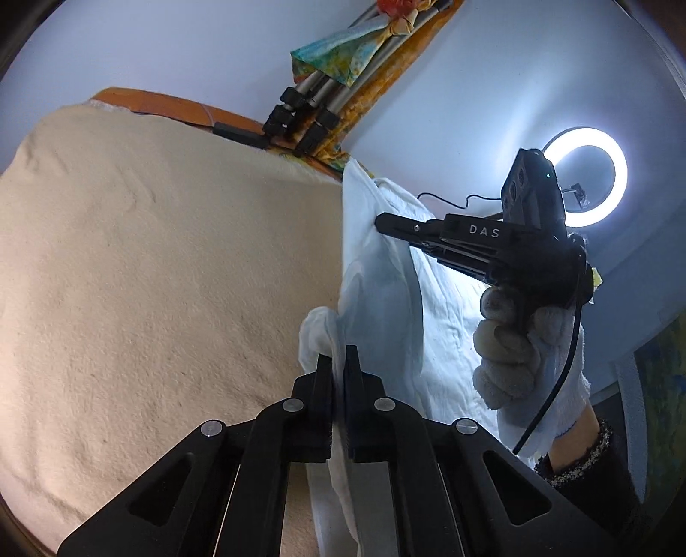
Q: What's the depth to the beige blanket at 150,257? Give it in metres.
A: Close to 0.131 metres.
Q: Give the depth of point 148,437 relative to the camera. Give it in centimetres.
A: About 8.8 centimetres from the camera.
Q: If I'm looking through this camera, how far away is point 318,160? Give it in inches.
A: I'd estimate 12.6 inches.
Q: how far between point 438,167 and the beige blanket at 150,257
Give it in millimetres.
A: The distance is about 457 millimetres.
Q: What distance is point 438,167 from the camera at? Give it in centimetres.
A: Approximately 42.1 centimetres.
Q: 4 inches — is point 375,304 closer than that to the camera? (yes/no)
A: No
